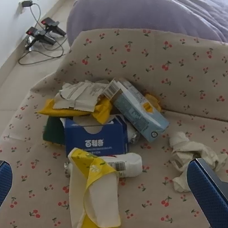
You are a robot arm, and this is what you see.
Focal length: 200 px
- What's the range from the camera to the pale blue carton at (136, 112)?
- Roughly 306 millimeters.
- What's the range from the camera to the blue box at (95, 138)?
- Roughly 295 millimeters.
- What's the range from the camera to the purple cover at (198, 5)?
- Roughly 497 millimeters.
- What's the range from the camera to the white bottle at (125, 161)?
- Roughly 275 millimeters.
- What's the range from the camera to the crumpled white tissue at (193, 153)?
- Roughly 276 millimeters.
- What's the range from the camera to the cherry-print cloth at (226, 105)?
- Roughly 340 millimeters.
